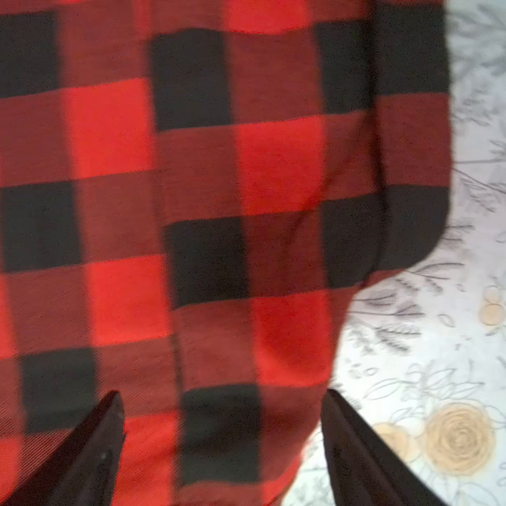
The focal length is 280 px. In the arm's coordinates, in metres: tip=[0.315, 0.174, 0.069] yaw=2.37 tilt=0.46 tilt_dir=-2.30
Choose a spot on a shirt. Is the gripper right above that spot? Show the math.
Shirt: at (124, 188)
Where the gripper would land: (221, 353)
Offset right in the picture ≈ -0.045 m
Offset up in the picture ≈ 0.076 m
Picture right, in the arm's axes = (cos(yaw), sin(yaw)) = (cos(2.37), sin(2.37)) = (-0.717, 0.697)
Picture up, in the arm's axes = (-sin(yaw), cos(yaw)) = (-0.697, -0.717)
Move = offset right · picture right + offset up · picture up = -0.045 · (-0.717, 0.697) + 0.076 · (-0.697, -0.717) = (-0.021, -0.086) m
Goal = tip + move = (0.315, 0.174) + (-0.021, -0.086) = (0.294, 0.088) m
Distance to move = √((-0.021)² + (-0.086)²) = 0.089 m
Lined up (within 0.02 m)? 0.089 ≥ 0.02, so no
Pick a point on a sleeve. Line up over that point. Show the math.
Sleeve: at (411, 62)
Where the gripper would land: (221, 353)
Offset right in the picture ≈ 0.091 m
Offset up in the picture ≈ 0.132 m
Picture right, in the arm's axes = (cos(yaw), sin(yaw)) = (cos(2.37), sin(2.37)) = (-0.717, 0.697)
Picture up, in the arm's axes = (-sin(yaw), cos(yaw)) = (-0.697, -0.717)
Move = offset right · picture right + offset up · picture up = 0.091 · (-0.717, 0.697) + 0.132 · (-0.697, -0.717) = (-0.157, -0.031) m
Goal = tip + move = (0.315, 0.174) + (-0.157, -0.031) = (0.158, 0.143) m
Distance to move = √((-0.157)² + (-0.031)²) = 0.160 m
Already lined up (within 0.02 m)? 0.160 ≥ 0.02, so no
